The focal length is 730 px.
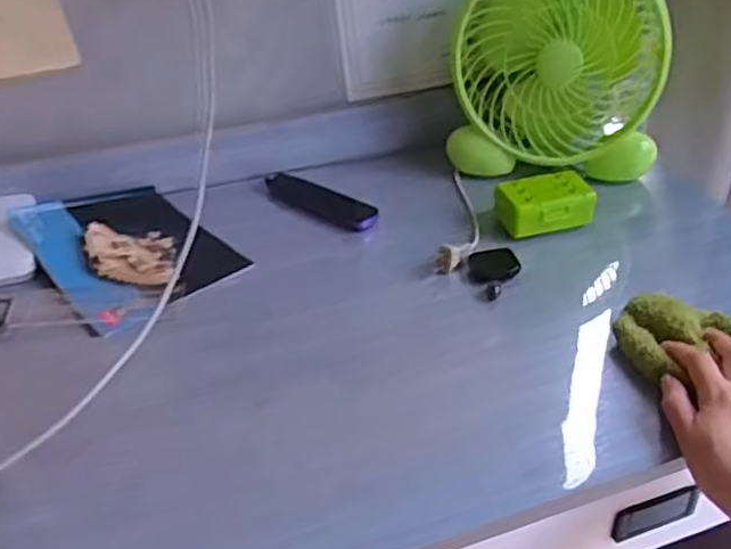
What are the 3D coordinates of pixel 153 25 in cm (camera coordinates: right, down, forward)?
(-19.9, -23.6, 76.8)

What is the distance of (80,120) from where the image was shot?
0.80 meters

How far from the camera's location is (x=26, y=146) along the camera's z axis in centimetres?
80.1

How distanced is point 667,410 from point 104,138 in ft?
2.06

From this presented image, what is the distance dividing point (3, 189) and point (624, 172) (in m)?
0.62

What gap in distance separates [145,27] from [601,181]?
48.7cm

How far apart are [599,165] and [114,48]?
1.642 feet

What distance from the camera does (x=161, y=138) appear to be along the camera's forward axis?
2.692 ft

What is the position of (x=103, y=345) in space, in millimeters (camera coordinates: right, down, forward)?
(-209, 61, 616)

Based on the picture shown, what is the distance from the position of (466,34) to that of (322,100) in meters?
0.17

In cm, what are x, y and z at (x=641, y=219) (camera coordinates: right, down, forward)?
(31.5, -6.2, 80.6)

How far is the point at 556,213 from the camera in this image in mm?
684

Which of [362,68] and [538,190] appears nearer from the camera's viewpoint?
[538,190]

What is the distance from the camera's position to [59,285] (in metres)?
0.66

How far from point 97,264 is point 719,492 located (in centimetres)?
54.5

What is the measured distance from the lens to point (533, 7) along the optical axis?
70.3 cm

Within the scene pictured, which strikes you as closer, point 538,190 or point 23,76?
point 538,190

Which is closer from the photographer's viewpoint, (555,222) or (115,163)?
(555,222)

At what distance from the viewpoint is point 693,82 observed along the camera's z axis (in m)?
0.83

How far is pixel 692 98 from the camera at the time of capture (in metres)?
0.84

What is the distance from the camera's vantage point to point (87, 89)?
2.600ft
